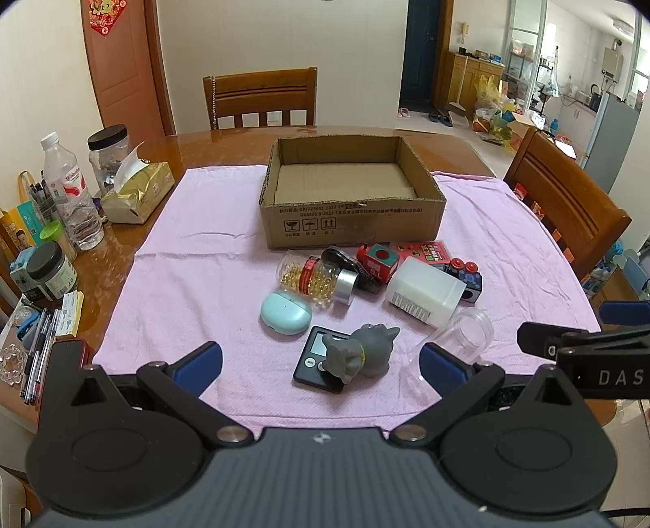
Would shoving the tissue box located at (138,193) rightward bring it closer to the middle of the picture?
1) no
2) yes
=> 2) yes
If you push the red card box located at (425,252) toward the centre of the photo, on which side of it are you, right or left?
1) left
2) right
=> 2) right
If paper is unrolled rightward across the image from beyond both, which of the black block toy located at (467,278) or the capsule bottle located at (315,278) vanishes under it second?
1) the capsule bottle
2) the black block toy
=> 2) the black block toy
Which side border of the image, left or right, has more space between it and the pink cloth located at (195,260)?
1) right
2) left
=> 1) right
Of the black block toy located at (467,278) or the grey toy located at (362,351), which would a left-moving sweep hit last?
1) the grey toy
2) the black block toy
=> 1) the grey toy
